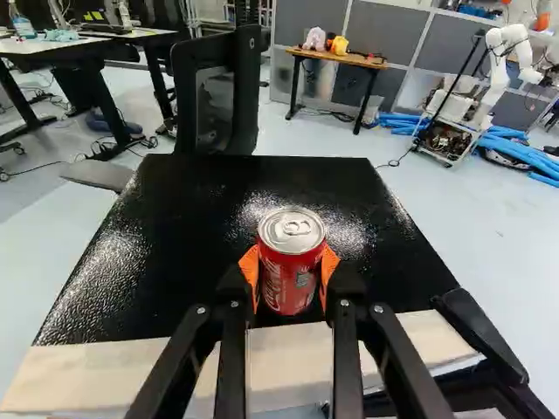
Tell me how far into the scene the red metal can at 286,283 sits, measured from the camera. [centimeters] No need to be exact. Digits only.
18
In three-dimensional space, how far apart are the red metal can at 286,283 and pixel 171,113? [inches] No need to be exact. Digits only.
100
